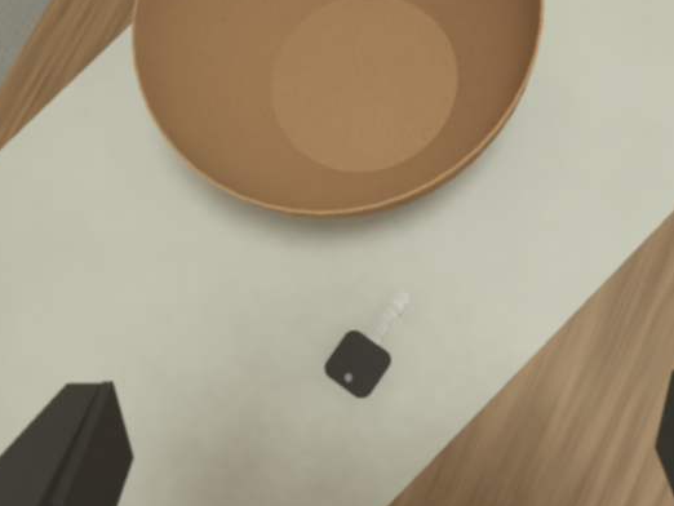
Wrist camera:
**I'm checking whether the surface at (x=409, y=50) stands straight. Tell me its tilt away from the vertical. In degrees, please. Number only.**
90

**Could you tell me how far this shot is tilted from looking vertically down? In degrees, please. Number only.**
15

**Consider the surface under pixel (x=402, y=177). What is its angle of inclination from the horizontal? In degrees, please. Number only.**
52

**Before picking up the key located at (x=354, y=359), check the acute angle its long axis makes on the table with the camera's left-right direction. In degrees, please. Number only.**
54

